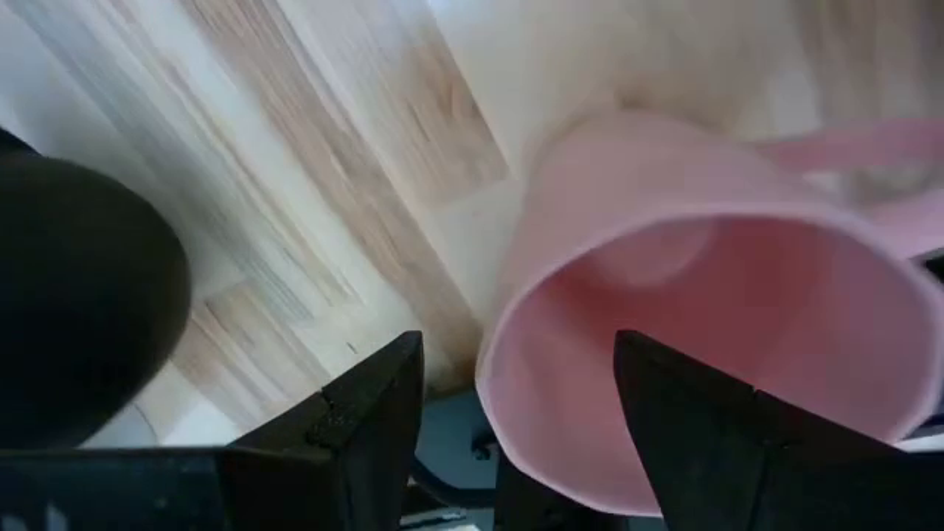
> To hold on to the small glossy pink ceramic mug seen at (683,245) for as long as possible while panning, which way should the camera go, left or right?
right
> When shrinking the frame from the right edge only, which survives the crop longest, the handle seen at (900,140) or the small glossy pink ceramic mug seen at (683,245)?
the small glossy pink ceramic mug
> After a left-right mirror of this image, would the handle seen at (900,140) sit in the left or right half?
left
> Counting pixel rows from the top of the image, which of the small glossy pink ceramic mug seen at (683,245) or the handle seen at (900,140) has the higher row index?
the small glossy pink ceramic mug
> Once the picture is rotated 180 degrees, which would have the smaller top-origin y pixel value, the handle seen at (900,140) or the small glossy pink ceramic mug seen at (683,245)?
the small glossy pink ceramic mug
